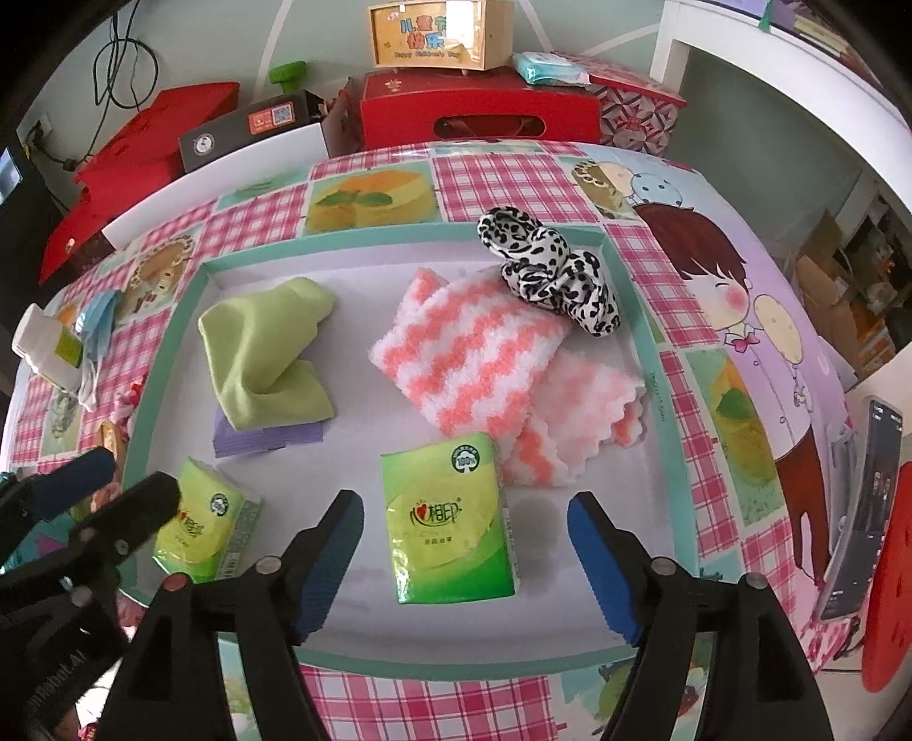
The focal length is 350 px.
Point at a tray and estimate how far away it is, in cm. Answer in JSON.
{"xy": [549, 628], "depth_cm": 13.0}
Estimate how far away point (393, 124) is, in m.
0.335
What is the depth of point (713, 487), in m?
0.154
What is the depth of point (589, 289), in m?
0.150
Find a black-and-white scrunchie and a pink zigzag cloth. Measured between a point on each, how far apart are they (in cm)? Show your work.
Black-and-white scrunchie: pixel (558, 279), depth ≈ 14.8 cm
Pink zigzag cloth: pixel (479, 361), depth ≈ 14.7 cm
Difference across the image ≈ 5.4 cm
Depth difference = 14.8 - 14.7 = 0.1 cm
Distance = √(difference across the image² + depth difference²) = √(5.4² + 0.1²) = 5.4 cm
